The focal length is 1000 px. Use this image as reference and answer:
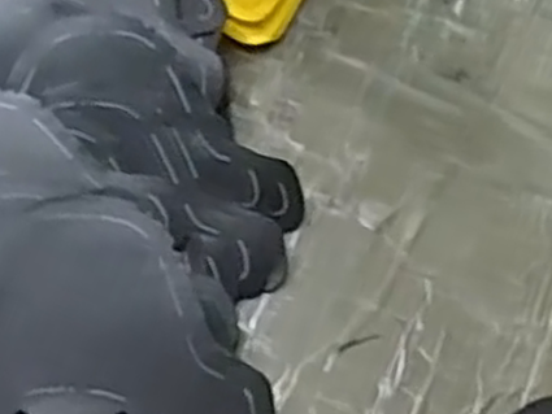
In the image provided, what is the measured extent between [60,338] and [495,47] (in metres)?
0.251

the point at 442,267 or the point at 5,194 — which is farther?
the point at 442,267

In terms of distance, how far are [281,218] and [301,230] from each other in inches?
0.43

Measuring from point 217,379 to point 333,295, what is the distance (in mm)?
74

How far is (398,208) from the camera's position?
16.71 inches

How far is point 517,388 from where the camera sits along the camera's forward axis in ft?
1.268

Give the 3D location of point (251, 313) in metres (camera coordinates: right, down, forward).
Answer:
(-0.010, 0.042, 0.395)

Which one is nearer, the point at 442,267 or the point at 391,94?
the point at 442,267

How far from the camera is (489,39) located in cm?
47.4

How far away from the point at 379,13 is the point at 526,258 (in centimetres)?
14.0

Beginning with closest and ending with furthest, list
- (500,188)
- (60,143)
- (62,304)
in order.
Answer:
(62,304) → (60,143) → (500,188)

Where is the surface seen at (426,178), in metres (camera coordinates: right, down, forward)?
(0.065, -0.012, 0.433)

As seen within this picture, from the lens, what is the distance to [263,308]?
0.395m

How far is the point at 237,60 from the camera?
0.456m

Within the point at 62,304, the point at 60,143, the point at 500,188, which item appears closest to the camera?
the point at 62,304

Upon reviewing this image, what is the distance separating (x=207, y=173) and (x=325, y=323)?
0.251 ft

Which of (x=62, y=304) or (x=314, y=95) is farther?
(x=314, y=95)

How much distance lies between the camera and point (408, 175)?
433 mm

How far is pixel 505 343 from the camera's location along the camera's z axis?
39.6cm

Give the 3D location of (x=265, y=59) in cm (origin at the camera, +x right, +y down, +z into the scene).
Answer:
(-0.5, -6.9, 45.8)

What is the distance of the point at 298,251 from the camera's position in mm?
409

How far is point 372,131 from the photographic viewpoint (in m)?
0.443

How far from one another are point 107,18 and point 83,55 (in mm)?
19
